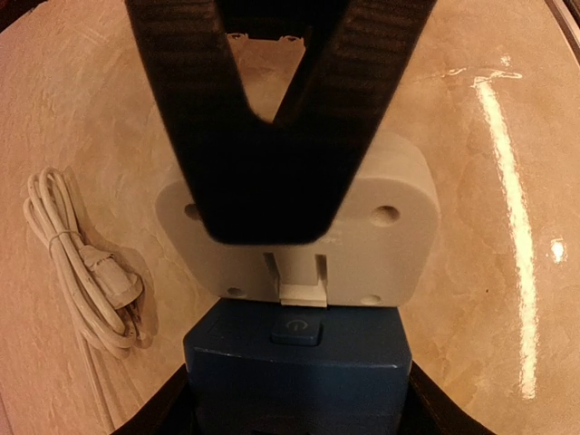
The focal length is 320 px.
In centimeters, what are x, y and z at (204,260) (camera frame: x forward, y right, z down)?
(8.2, -2.3, 1.1)

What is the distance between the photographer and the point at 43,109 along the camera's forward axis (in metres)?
0.276

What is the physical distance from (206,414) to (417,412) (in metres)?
0.057

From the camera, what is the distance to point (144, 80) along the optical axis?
0.703 feet

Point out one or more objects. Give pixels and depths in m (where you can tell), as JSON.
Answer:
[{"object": "matte blue block", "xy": [299, 372], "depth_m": 0.069}, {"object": "mottled tabletop", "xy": [480, 119], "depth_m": 0.136}, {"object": "rounded white plug", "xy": [390, 236], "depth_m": 0.067}, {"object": "coiled white cable", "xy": [63, 263]}]

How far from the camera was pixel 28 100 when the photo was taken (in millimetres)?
300

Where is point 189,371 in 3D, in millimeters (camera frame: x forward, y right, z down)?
(75, -26, 40)

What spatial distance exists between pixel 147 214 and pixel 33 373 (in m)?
0.273

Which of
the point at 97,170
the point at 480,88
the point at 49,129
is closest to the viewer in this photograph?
the point at 480,88

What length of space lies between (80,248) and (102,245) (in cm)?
3.1

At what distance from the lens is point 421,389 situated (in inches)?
2.79

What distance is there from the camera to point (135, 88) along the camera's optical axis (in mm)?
217

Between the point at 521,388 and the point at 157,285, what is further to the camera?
the point at 157,285

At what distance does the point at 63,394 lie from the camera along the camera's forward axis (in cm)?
22.6

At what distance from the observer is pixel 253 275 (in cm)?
8.5

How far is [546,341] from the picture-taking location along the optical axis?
0.114 metres

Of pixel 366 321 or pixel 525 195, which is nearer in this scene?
pixel 366 321

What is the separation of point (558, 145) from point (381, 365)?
0.480 ft
